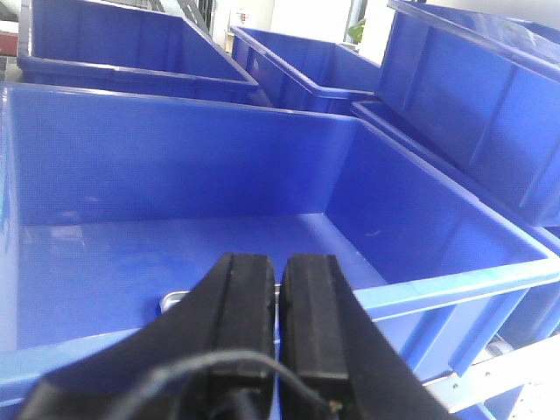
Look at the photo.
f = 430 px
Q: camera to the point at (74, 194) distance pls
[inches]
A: About 20.3 inches from the camera.
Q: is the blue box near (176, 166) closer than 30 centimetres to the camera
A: no
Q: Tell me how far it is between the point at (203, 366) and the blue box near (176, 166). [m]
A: It comes to 0.502 metres.
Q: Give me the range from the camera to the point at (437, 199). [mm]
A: Roughly 522 millimetres from the viewpoint.
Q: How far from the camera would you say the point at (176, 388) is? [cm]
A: About 6.0 centimetres.
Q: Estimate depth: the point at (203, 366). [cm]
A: I'd estimate 7.0 centimetres.
